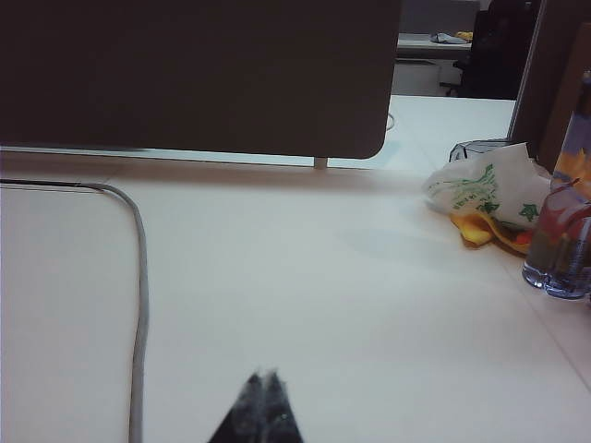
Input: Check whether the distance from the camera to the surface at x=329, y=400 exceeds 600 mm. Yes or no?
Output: No
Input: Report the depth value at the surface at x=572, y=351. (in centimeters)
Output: Around 33.4 cm
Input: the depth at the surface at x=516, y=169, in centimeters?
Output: Around 45.7 cm
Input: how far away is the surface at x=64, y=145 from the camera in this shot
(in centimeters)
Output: Around 69.4 cm
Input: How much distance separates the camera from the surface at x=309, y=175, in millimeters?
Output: Around 677 mm
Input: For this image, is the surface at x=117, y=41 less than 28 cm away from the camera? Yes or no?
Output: No
